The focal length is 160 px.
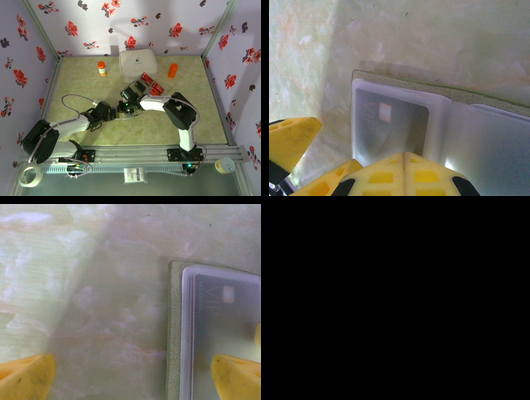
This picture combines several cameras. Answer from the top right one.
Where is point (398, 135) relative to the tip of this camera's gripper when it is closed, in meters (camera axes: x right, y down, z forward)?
(-0.003, -0.012, 0.012)

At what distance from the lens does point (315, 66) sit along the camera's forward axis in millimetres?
169

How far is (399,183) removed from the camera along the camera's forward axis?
0.060 m

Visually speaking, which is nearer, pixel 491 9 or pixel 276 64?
pixel 491 9

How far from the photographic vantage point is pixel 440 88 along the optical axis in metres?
0.084

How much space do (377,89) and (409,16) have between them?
49mm

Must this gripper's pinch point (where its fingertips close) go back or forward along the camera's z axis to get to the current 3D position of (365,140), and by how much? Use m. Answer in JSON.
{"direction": "forward", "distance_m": 0.034}

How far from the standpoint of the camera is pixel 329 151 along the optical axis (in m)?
0.187

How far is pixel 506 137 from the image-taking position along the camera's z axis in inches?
2.74

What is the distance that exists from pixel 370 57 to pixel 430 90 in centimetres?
5.7

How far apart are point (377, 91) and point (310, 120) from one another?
4.29 inches

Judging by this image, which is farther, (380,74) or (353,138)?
(353,138)

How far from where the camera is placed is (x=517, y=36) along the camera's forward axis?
0.218 feet

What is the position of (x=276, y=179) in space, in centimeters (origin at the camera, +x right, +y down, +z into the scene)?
(-12.8, 8.4, 16.2)

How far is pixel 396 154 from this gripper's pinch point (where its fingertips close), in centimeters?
0.9

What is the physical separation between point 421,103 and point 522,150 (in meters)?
0.049

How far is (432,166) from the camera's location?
72mm

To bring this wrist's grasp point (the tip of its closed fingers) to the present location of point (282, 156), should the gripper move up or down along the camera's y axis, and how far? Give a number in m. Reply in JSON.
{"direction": "down", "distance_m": 0.023}

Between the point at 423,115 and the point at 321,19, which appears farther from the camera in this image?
the point at 321,19

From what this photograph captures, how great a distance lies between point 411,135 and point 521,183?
0.056 m

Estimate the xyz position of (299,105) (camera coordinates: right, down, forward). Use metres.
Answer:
(-0.138, 0.009, 0.214)

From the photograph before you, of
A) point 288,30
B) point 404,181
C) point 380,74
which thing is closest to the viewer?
point 404,181

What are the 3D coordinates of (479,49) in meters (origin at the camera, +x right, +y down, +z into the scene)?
(0.038, -0.023, 0.076)

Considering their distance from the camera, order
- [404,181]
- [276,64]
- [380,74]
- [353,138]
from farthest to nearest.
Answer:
[276,64] > [353,138] > [380,74] > [404,181]

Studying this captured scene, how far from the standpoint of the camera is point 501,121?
7.0 cm

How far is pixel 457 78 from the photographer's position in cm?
8.4
